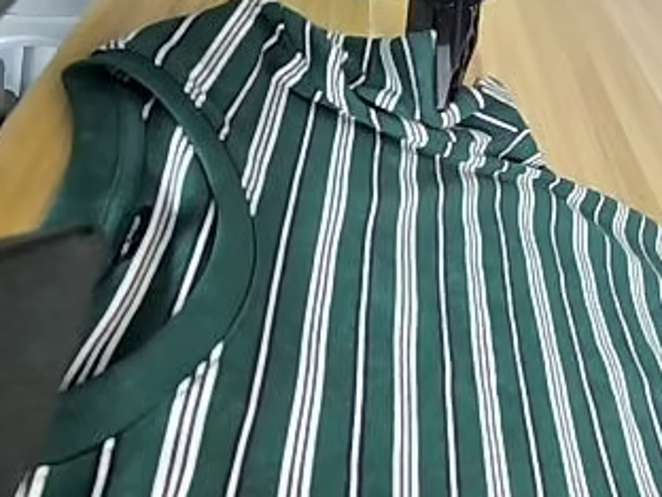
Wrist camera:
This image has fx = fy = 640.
pixel column 238, row 311 z distance from camera (centimetres): 23.0
pixel column 200, row 425-pixel column 476, row 389 closer to camera: pixel column 200, row 425
pixel column 90, row 179 observed depth (centimetres): 22.8
estimated 3D distance, pixel column 518, row 476 to pixel column 90, row 179 (centimetres): 18.9
camera range to pixel column 88, row 141 (centimetres): 23.7
